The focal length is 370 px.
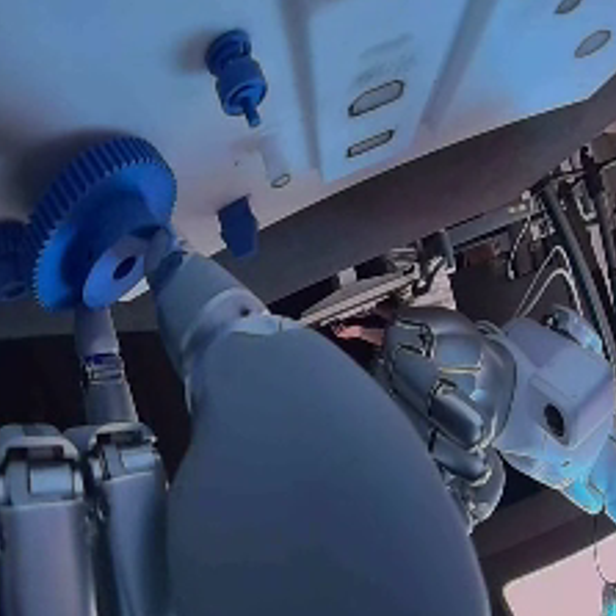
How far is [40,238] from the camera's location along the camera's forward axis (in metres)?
0.095

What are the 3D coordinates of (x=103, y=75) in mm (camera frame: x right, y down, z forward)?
(-49, -52, 83)

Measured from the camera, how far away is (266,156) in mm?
158

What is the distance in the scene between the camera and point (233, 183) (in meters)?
0.181

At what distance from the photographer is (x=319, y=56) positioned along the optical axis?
11.0cm

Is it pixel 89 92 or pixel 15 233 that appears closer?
pixel 89 92

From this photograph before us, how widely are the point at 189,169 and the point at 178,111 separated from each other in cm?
3.8

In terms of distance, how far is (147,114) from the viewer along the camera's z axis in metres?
0.106

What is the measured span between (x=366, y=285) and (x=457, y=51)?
4.866 ft

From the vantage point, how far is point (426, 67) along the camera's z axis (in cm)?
13.9

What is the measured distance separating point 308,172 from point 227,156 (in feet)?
0.207

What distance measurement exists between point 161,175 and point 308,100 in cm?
5.8

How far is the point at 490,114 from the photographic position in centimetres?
21.4

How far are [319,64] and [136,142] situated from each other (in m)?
0.061

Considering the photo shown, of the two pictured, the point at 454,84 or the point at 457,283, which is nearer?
the point at 454,84

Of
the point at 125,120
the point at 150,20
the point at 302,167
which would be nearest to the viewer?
the point at 150,20

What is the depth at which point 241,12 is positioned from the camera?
0.089 meters

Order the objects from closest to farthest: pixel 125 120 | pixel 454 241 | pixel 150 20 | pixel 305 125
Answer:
pixel 150 20
pixel 125 120
pixel 305 125
pixel 454 241

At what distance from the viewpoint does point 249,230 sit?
0.200 m

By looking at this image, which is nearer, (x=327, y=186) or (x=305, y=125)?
(x=305, y=125)

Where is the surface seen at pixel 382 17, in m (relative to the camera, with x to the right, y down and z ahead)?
(0.026, -0.069, 0.104)

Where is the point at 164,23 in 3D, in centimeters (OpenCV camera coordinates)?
(-3.1, -5.8, 8.0)

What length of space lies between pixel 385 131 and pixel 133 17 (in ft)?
0.423
